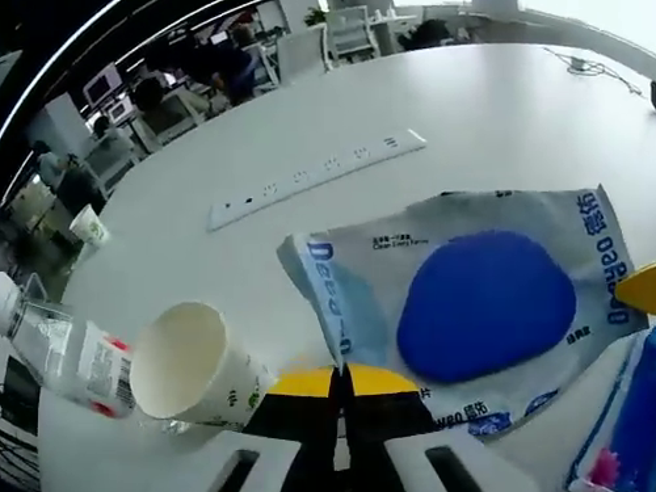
**Question:** Where in the image can you see a paper cup?
**Answer:** (194, 364)

**Question:** Give me the range from the camera to the power strip.
**Answer:** about 0.334 meters

**Question:** Where in the image do you see a white table, and how far from the camera (in meters)?
**Answer:** (463, 108), 0.371 meters

**Question:** Point to a wipes pack.
**Answer:** (482, 301)

